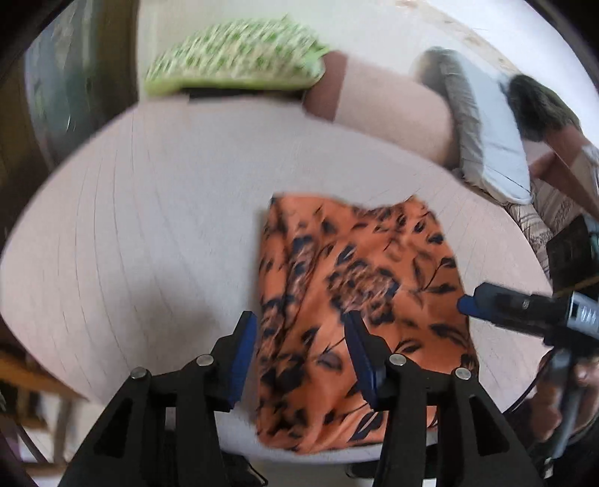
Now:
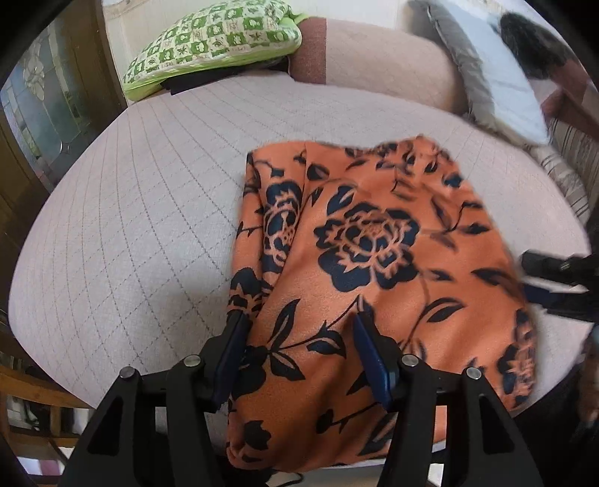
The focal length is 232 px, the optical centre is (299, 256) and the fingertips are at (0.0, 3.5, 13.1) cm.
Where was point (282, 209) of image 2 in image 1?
[304, 259]
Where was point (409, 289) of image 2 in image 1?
[387, 329]
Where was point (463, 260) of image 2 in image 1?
[428, 315]
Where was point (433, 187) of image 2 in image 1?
[419, 244]
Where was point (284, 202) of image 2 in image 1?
[306, 253]
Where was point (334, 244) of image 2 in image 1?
[337, 291]
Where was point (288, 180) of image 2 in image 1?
[309, 234]
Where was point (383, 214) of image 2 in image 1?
[375, 271]
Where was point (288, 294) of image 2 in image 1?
[303, 325]
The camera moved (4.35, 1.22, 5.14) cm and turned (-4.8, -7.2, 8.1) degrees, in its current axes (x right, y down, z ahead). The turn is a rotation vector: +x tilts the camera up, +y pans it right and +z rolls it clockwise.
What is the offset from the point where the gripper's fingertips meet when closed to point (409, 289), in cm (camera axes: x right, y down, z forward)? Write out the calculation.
Same point in image 1: (387, 329)
Lens distortion: too large to triangulate
Depth ≈ 14.2 cm
Right of the camera ≈ 7.3 cm
Down from the camera ≈ 2.2 cm
Offset = (right, down, depth) - fingertips = (7.3, 2.2, 14.2) - (0.0, 3.5, 13.1) = (7.3, -1.3, 1.1) cm
Between the fingers? no
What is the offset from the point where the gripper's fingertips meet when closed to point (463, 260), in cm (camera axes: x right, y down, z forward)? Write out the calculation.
Same point in image 1: (428, 315)
Lens distortion: too large to triangulate
Depth ≈ 16.1 cm
Right of the camera ≈ 14.0 cm
Down from the camera ≈ 0.3 cm
Offset = (right, down, depth) - fingertips = (14.0, 0.3, 16.1) - (0.0, 3.5, 13.1) = (14.0, -3.2, 3.0) cm
Between the fingers? no
